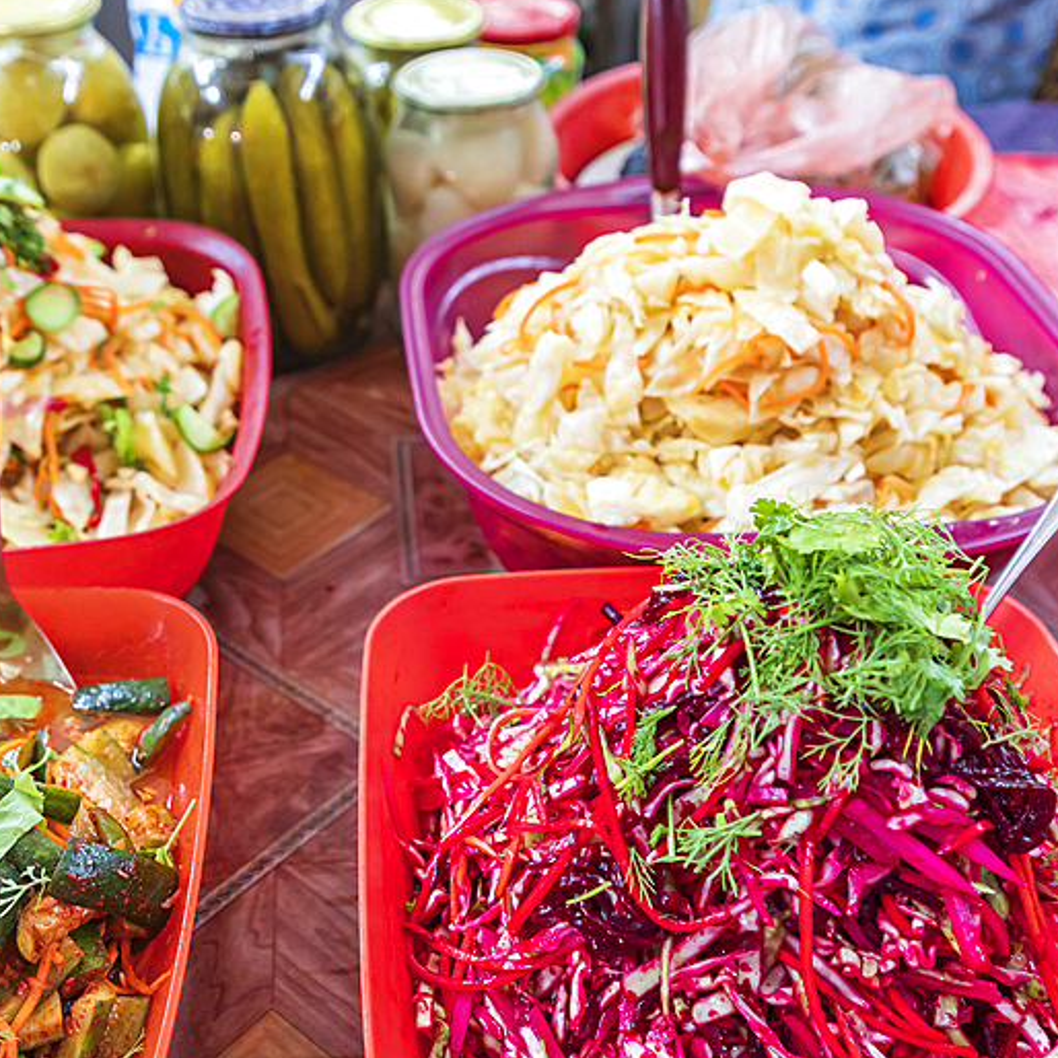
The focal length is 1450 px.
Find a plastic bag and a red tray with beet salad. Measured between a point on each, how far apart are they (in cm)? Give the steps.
Plastic bag: pixel (809, 106), depth ≈ 84.7 cm
Red tray with beet salad: pixel (781, 892), depth ≈ 44.3 cm
Gap in the image plane ≈ 41.5 cm
Depth gap = 84.7 - 44.3 = 40.4 cm
Distance = sqrt(gap in the image plane^2 + depth gap^2) = sqrt(41.5^2 + 40.4^2) = 57.9 cm
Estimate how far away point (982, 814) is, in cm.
44.2
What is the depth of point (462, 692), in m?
0.55
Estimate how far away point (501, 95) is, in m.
0.75
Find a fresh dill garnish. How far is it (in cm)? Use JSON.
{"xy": [834, 620], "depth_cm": 42.5}
